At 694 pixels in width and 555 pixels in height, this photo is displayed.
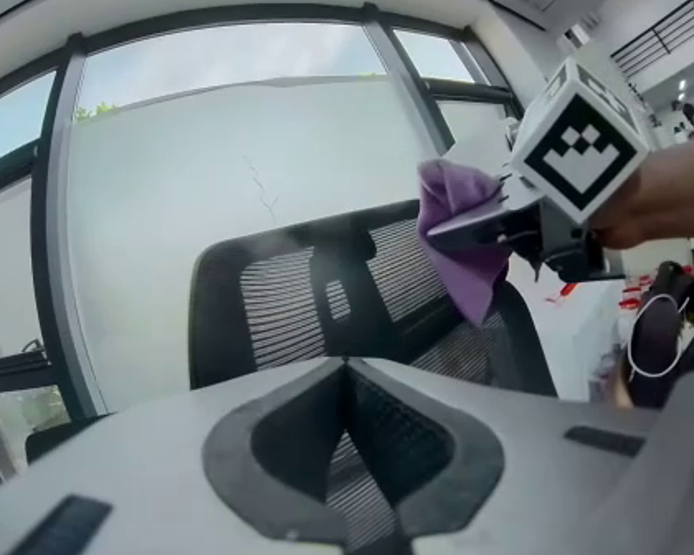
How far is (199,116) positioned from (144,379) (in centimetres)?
102.5

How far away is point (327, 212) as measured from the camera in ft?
3.074

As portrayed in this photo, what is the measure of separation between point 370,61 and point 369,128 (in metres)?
0.496

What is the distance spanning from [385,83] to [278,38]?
2.057 feet

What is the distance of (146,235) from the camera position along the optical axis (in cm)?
73.0

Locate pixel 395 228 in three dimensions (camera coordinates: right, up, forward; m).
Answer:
(0.059, 0.058, 0.291)

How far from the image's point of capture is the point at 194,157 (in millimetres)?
777

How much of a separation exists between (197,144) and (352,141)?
64.9 cm

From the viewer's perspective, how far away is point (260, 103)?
0.849m

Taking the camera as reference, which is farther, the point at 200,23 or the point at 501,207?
the point at 200,23

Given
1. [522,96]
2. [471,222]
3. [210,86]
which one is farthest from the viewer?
[522,96]

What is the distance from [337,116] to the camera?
954 mm

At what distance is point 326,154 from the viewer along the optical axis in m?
0.936

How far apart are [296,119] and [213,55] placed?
581 mm

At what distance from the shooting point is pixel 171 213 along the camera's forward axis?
0.758 metres

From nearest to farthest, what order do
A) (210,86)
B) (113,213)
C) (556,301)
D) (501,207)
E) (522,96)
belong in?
(501,207)
(556,301)
(113,213)
(210,86)
(522,96)

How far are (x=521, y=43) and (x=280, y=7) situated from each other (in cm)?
158.9

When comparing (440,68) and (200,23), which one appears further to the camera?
(440,68)

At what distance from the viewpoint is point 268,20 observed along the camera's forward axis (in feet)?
2.822

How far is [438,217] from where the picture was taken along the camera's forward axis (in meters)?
0.234

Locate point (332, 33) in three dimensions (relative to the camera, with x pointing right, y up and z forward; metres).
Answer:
(-0.072, 1.354, 0.986)

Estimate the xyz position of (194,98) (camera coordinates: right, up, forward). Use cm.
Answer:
(-64.6, 72.3, 76.1)

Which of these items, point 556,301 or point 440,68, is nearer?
point 556,301
